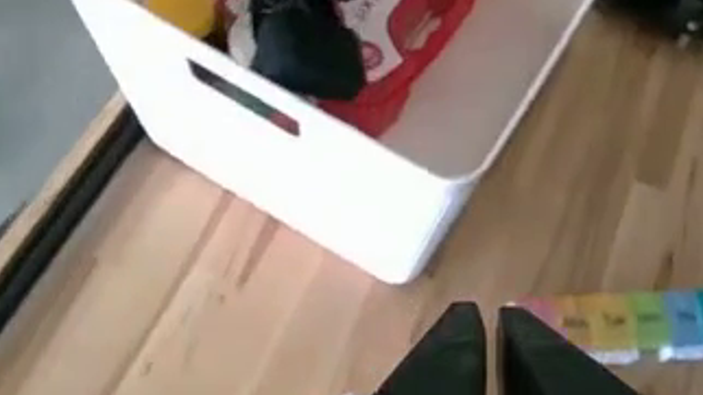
Of the two, point (531,40) and point (337,208), the one nearest the camera is point (337,208).
Of point (531,214) and point (287,60), the one sitting further away is point (531,214).
From the lens, point (540,118) is about 66 cm away.
Point (153,158) lies at roughly 62 cm from the camera.
In camera coordinates, point (505,337) has a depth of 9 cm.
distance from point (505,337) to point (153,158) is roughly 56 cm
